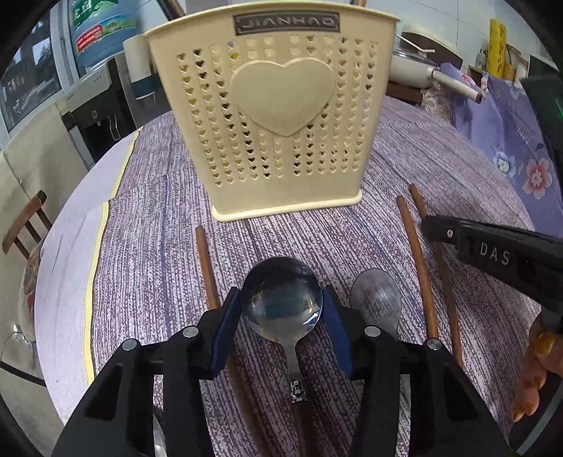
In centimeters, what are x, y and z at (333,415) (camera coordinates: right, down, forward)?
(2.8, 9.9, 8.6)

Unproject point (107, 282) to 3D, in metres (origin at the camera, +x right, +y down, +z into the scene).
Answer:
(-0.156, 0.041, 0.142)

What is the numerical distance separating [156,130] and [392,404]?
481mm

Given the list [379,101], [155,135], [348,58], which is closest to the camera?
[348,58]

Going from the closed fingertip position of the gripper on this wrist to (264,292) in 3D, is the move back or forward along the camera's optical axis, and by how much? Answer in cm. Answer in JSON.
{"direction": "back", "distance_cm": 2.0}

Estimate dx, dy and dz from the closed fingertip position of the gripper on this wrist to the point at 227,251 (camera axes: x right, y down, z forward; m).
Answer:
(-0.041, -0.024, 0.026)

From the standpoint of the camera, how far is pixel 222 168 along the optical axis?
0.138 m

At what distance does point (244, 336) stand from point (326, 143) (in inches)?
5.28

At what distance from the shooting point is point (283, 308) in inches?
4.24

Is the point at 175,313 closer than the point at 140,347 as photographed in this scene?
No

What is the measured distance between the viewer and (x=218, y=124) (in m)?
0.110

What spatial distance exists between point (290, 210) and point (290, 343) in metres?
0.105

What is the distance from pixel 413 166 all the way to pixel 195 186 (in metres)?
0.249

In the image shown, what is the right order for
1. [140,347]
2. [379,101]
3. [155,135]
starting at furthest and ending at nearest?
[155,135] > [379,101] > [140,347]

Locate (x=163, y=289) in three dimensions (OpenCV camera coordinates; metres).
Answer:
(-0.088, 0.040, 0.139)

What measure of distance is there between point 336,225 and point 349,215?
0.054ft

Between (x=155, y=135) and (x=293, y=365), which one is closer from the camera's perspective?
(x=293, y=365)

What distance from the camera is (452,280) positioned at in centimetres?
12.6

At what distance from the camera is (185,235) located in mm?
170

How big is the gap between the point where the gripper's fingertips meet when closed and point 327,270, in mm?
35

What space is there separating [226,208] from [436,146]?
316mm

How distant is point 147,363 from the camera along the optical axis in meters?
0.059

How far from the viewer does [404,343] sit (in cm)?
6.9

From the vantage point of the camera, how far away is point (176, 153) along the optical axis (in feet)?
0.857

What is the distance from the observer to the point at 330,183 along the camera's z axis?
6.34 inches

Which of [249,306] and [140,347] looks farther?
[249,306]

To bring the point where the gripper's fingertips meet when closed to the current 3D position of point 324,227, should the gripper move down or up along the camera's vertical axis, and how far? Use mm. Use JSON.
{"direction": "up", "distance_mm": 41}
